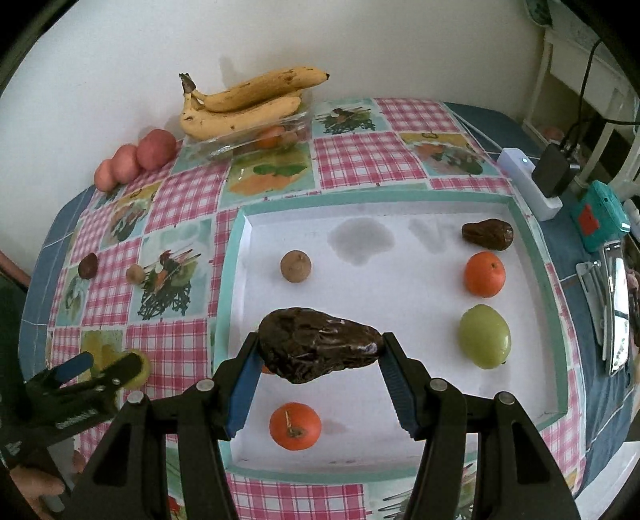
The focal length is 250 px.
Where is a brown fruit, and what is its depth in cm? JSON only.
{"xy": [294, 264], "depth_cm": 19.5}
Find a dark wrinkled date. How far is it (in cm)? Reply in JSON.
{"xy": [303, 343], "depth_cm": 10.0}
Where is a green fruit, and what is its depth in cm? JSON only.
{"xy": [483, 331], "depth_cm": 14.3}
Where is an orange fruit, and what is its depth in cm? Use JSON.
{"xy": [485, 275], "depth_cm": 16.4}
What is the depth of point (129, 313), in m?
0.224
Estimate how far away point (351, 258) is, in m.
0.215
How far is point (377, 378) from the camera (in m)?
0.171
